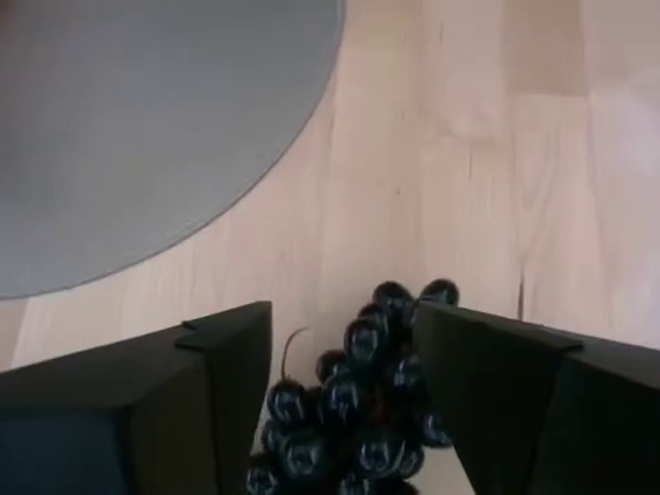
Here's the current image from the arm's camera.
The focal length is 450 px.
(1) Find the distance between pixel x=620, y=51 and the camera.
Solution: Around 12.1 inches.
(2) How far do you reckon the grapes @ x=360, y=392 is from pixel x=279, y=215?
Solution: Around 4.4 inches.
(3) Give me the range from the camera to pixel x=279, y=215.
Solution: Around 9.8 inches.
